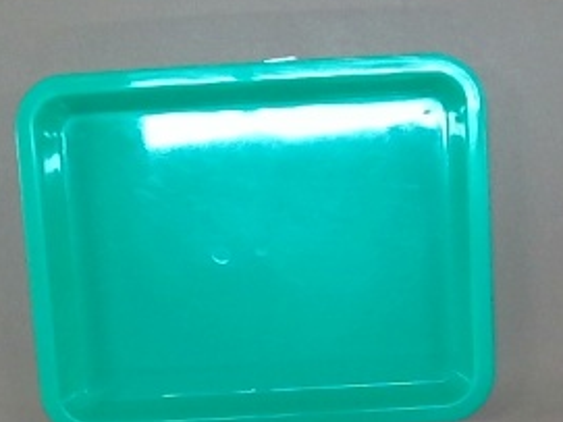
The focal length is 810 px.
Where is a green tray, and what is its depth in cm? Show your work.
Pixel: (258, 240)
Endpoints: (27, 259), (488, 235)
Size in pixels = √((488 - 27)² + (259 - 235)²) = 462 px
Real size ≈ 33.3 cm
Distance = focal length × real size / size in pixels = 810 × 33.3 / 462 = 58.4 cm
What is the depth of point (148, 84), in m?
0.572
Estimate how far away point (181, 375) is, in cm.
62.0
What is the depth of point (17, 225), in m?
0.606
